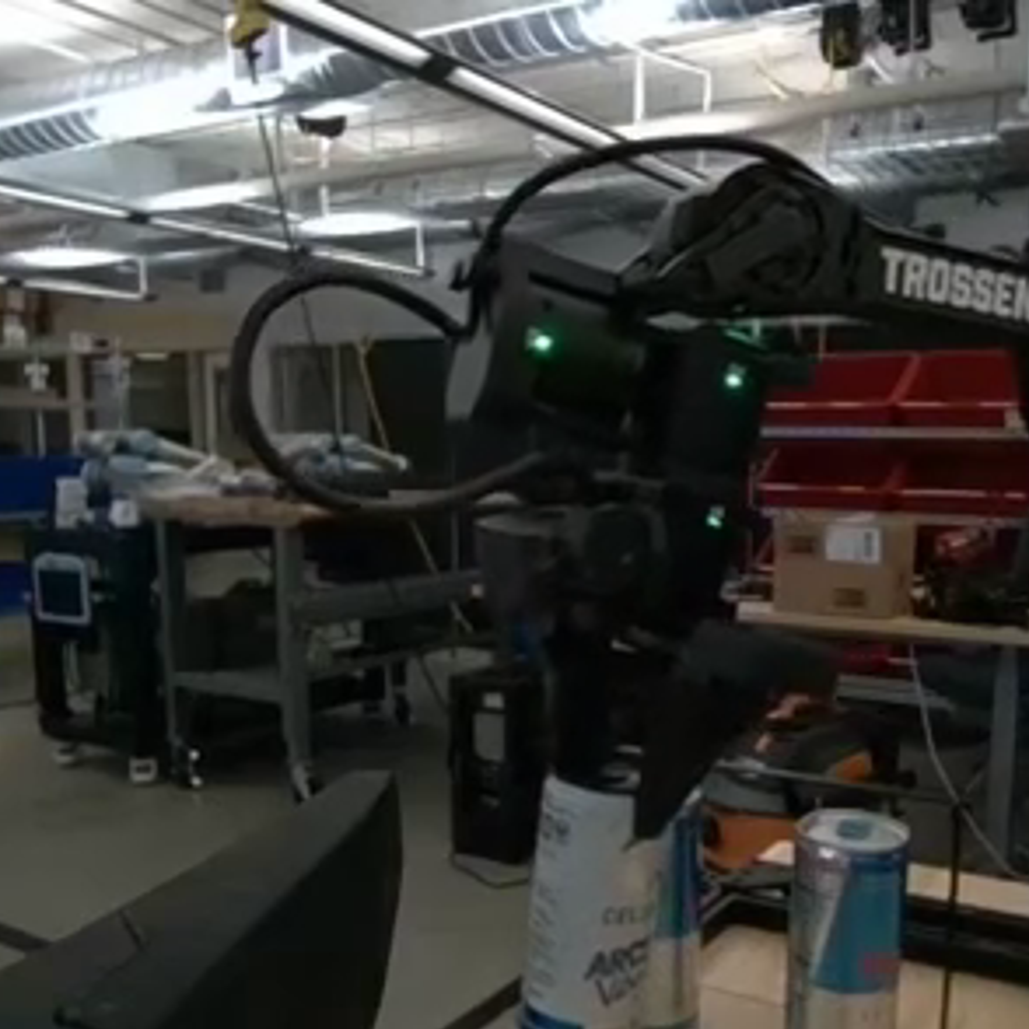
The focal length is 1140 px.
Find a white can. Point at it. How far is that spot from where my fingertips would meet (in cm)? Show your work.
Where the fingertips would meet: at (752, 839), depth: about 11.0 cm
White can: at (596, 869), depth: about 47.7 cm
Ahead = object depth - fingertip depth = 47.7 - 11.0 = 36.7 cm
Right of the fingertips: about -3.2 cm
Down from the fingertips: about 7.7 cm
Distance = sqrt(ahead^2 + right^2 + down^2) = sqrt(36.7^2 + (-3.2)^2 + 7.7^2) = 37.6 cm
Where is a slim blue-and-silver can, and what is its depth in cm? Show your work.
Position in the image: (845, 897)
Edge pixels: (789, 962), (898, 969)
Size in pixels = sqrt((898 - 789)^2 + (969 - 962)^2) = 109 px
Actual size: about 5.1 cm
Distance = focal length * actual size / size in pixels = 1140 * 5.1 / 109 = 53.3 cm
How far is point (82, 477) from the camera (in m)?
3.792
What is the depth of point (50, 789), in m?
3.859
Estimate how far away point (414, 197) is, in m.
5.251
